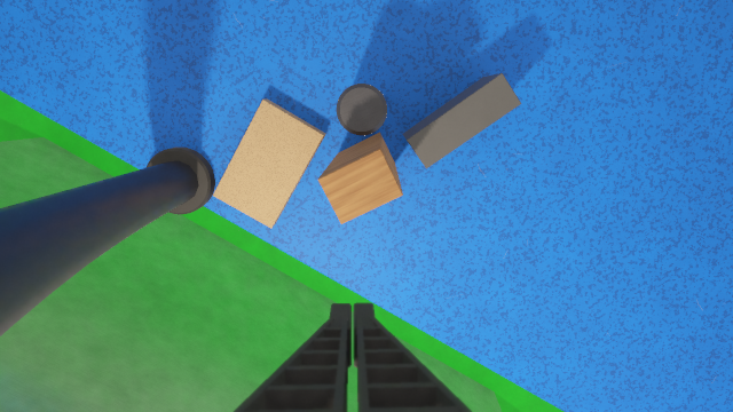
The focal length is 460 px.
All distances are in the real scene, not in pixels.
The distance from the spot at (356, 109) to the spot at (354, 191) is 10.7 cm.
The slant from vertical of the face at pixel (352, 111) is 90°.
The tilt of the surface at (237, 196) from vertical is 90°.
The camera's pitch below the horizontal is 77°.
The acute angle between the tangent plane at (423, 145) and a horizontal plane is 0°.
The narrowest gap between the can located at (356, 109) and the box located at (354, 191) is 1.0 cm.
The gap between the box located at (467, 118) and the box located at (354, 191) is 2.5 cm.
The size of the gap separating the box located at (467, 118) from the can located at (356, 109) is 3.3 cm.
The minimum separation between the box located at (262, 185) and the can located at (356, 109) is 3.5 cm.
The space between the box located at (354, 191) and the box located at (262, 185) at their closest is 2.6 cm.
